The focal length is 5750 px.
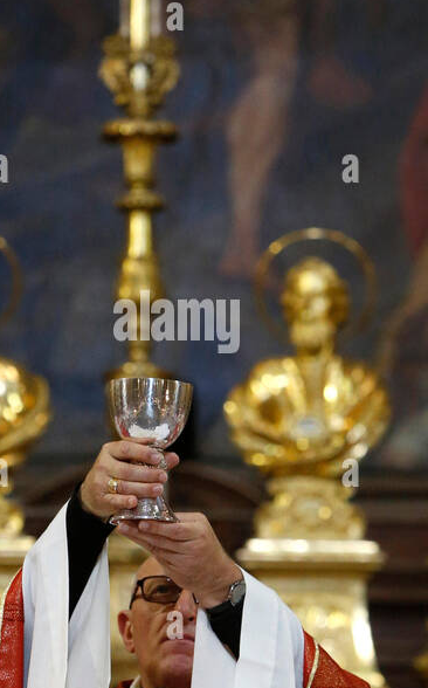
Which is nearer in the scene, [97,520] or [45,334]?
[97,520]

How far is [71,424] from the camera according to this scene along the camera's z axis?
1862cm

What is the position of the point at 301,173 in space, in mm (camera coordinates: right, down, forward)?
(289, -563, 19053)

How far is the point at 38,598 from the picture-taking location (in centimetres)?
875

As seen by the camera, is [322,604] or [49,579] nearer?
[49,579]

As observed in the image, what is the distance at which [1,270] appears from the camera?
19.0 metres

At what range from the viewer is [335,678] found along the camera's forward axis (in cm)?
880

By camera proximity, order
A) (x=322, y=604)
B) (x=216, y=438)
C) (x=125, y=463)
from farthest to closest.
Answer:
1. (x=216, y=438)
2. (x=322, y=604)
3. (x=125, y=463)

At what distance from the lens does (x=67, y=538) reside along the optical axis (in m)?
8.70

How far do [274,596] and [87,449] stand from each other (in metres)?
9.61

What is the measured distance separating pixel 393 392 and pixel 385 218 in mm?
668

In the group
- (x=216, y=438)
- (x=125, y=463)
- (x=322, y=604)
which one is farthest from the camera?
(x=216, y=438)

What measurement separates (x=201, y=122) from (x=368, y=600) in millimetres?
2562

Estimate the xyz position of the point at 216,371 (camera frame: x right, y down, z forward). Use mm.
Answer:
(10, 90, 18797)

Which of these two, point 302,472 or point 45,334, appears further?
point 45,334

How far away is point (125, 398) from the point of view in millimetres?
7624

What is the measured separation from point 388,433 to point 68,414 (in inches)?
41.8

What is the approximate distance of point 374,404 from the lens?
13.5m

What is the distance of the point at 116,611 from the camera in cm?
1323

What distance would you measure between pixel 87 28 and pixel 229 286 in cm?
97

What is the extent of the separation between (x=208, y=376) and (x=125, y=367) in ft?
18.1

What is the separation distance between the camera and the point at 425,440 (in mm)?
18472

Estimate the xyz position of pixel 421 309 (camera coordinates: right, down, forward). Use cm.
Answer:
(68, -11, 1896)
